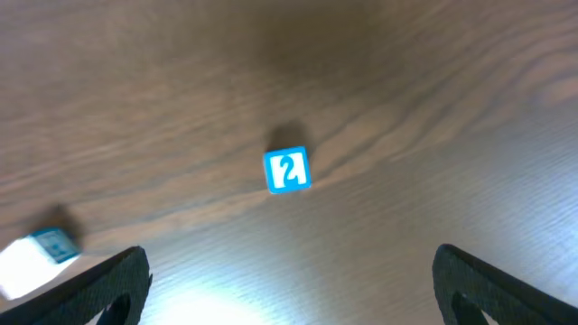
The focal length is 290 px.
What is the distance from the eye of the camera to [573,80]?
0.262 meters

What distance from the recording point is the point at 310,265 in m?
0.239

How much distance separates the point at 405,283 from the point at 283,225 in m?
0.116

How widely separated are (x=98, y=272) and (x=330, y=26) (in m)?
0.235

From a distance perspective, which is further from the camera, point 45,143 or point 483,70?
point 483,70

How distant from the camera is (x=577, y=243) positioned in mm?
261

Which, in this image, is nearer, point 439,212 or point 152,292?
point 152,292

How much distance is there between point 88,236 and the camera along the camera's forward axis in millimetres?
224

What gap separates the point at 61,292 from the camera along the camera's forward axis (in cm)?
6.5

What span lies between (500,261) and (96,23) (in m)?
0.390

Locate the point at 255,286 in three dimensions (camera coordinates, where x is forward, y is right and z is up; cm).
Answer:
(23.5, -2.5, -10.1)

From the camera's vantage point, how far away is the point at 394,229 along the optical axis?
246 mm

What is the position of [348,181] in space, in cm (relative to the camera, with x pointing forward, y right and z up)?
(24.3, 5.1, -1.6)

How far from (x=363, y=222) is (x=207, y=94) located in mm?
165

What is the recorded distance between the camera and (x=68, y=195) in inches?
8.79

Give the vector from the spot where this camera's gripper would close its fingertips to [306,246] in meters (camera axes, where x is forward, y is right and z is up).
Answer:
(0.145, 0.017, -0.034)

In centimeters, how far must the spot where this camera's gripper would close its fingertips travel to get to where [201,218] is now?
15.3

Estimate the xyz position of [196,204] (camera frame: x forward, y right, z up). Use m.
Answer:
(0.232, -0.071, -0.034)

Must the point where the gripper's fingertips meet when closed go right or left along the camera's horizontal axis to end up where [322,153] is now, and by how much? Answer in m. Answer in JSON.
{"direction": "right", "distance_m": 0.030}

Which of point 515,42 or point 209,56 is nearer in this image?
point 209,56

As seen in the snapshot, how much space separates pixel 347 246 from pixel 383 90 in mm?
133

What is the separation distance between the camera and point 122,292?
82 millimetres

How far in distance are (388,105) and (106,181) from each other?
0.772 ft

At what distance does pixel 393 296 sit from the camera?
246 mm

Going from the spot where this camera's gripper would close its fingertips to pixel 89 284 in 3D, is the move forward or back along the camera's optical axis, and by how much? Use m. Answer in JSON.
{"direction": "back", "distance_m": 0.026}
